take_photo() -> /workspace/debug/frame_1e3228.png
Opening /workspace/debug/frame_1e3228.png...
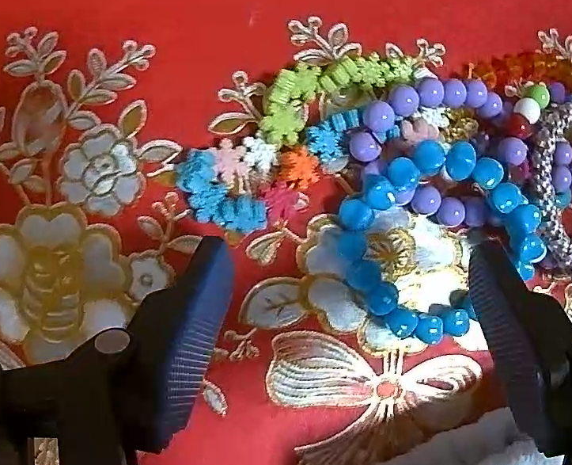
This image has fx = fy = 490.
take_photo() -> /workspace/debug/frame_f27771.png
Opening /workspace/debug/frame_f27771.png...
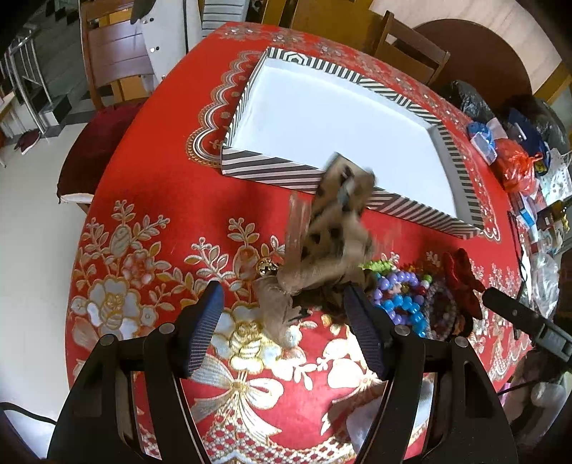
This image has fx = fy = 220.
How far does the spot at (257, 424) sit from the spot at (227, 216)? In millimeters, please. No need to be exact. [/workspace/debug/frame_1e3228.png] 63 mm
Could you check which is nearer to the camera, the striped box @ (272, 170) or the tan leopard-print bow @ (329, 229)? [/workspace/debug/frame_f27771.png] the tan leopard-print bow
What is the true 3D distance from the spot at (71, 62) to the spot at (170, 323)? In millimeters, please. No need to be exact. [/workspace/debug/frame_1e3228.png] 103 mm
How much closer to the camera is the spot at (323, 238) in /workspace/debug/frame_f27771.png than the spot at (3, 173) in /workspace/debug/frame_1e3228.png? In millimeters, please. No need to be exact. 35 mm
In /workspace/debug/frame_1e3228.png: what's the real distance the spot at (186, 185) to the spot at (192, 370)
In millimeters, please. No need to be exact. 59 mm
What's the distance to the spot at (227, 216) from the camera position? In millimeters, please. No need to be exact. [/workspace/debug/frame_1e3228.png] 139 mm
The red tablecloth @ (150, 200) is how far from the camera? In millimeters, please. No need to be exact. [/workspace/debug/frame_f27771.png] 155 mm
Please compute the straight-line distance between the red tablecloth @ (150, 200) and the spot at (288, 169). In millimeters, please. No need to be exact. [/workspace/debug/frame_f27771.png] 114 mm
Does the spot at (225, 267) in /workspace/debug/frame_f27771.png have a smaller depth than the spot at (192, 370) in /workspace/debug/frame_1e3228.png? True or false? false
